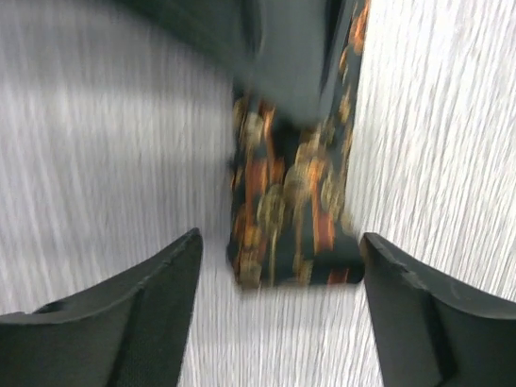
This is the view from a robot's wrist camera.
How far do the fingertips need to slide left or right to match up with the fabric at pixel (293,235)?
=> right: 0.3 cm
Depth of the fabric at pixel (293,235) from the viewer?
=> 13.0 cm
